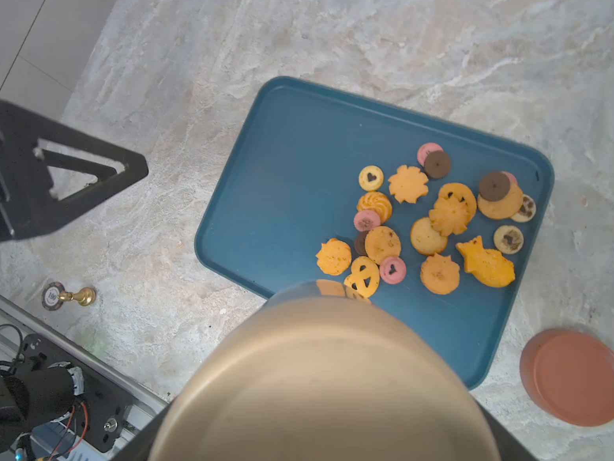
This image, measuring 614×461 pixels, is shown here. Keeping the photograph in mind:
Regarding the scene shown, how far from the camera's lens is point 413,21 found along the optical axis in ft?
1.23

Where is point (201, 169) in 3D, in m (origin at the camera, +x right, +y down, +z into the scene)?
(-0.155, -0.082, 0.411)

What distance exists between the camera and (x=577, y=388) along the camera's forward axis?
23.8 centimetres

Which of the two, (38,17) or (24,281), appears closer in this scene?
(24,281)

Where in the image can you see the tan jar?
(325, 378)

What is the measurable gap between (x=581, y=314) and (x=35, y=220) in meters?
0.47

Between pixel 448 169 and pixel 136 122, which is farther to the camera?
pixel 136 122

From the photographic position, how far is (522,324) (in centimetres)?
27.3

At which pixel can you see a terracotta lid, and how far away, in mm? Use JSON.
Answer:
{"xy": [573, 378], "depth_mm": 240}

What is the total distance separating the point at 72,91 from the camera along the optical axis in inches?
21.70

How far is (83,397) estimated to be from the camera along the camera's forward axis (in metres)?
0.37

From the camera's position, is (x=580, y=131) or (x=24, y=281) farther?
(x=24, y=281)

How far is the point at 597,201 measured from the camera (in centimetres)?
27.8

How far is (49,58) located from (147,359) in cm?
51.8

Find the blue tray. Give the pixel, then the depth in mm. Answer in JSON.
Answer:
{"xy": [291, 180], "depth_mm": 368}

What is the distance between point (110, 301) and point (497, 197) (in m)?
0.53

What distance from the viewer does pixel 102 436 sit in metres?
0.35

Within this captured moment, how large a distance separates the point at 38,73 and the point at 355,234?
60.6 cm

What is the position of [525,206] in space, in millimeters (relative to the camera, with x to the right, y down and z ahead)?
(248, -25, 288)

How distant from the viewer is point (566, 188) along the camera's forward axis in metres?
0.29
